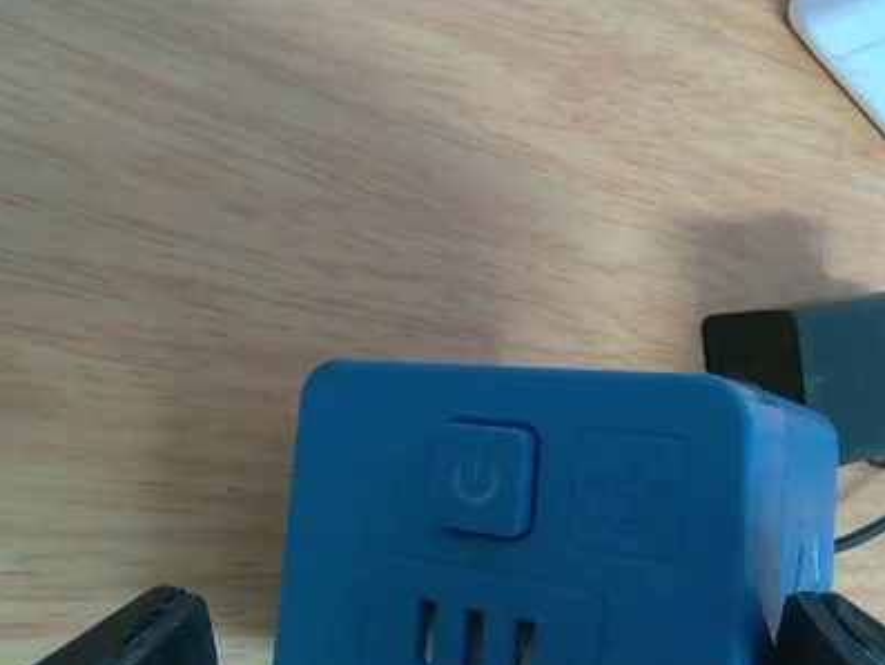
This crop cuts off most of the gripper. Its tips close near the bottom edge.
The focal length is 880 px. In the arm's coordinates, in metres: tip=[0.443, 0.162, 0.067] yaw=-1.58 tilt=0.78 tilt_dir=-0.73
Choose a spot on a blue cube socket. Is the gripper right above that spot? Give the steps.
Blue cube socket: at (540, 583)
Where the gripper would land: (493, 639)
Gap right in the picture ≈ -0.002 m
Gap up in the picture ≈ 0.008 m
Picture right, in the arm's axes = (cos(yaw), sin(yaw)) = (cos(-1.58), sin(-1.58)) = (-0.009, -1.000)
Picture up, in the arm's axes = (-sin(yaw), cos(yaw)) = (1.000, -0.009)
Move = gap right × picture right + gap up × picture up = -0.002 × (-0.009, -1.000) + 0.008 × (1.000, -0.009) = (0.008, 0.002) m
Target = tip + move = (0.443, 0.162) + (0.008, 0.002) = (0.451, 0.164) m
Length of the move = √(0.008² + 0.002²) = 0.008 m
Lined up (within 0.02 m)? 0.008 < 0.02, so yes
